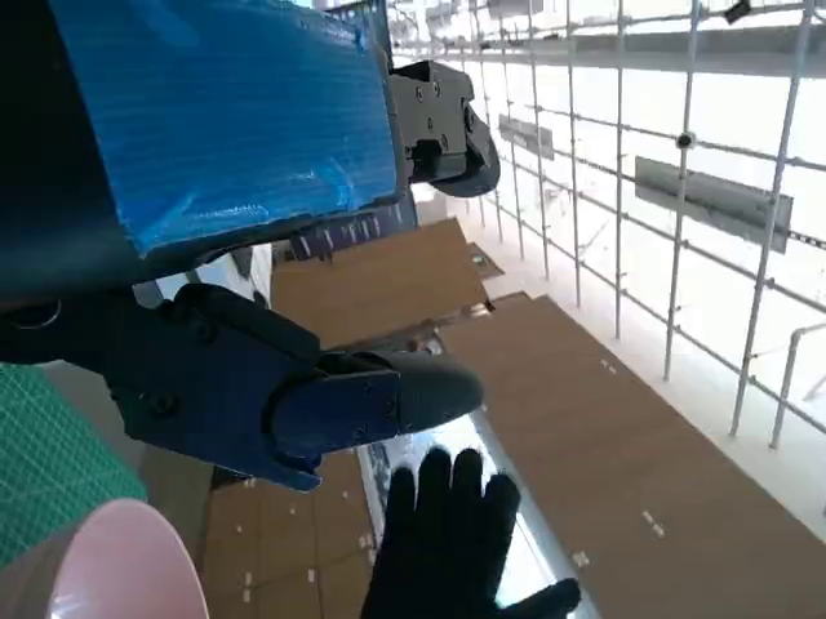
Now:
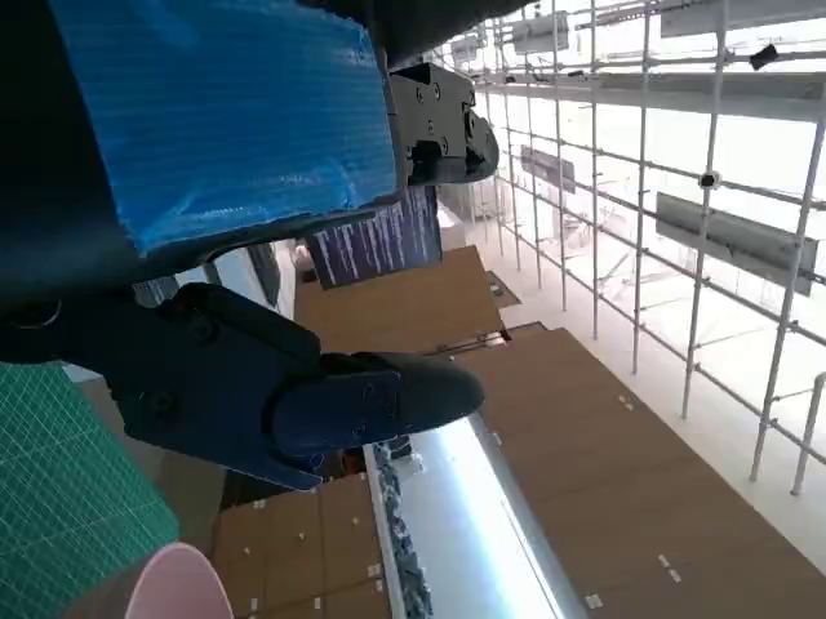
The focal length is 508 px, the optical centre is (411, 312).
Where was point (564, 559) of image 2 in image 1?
[552, 520]
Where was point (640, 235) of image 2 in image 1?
[620, 200]
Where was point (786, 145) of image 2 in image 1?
[762, 100]
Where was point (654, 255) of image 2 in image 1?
[634, 220]
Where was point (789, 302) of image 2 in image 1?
[765, 260]
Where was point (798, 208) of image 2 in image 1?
[773, 165]
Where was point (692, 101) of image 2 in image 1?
[668, 60]
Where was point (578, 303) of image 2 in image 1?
[561, 271]
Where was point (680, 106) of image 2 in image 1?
[656, 66]
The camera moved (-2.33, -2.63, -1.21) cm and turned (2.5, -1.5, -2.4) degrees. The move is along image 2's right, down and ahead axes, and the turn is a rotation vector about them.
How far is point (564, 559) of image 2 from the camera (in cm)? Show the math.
In image 1: (552, 520)
Lens distortion: small
Corrected for the turn = (552, 520) rotated by (-2.5, 1.5, 2.4) degrees = (560, 554)
Shift in y = 554 - 559 = -5 px, too small to triangulate
Depth ~ 212.4 cm
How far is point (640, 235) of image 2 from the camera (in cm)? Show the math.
In image 1: (620, 200)
Lens distortion: small
Corrected for the turn = (620, 200) rotated by (-2.5, 1.5, 2.4) degrees = (638, 231)
Shift in y = 231 - 235 = -4 px, too small to triangulate
Depth ~ 356.9 cm
